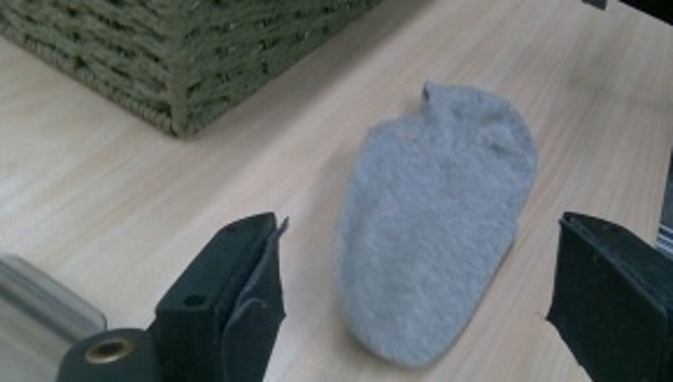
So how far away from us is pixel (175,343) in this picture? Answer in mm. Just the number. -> 69
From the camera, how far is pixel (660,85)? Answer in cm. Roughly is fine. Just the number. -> 34
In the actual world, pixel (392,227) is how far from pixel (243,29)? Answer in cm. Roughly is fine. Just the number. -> 10
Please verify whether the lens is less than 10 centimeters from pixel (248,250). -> Yes.
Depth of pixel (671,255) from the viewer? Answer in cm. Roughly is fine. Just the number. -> 115
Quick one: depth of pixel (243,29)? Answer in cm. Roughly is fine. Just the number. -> 22
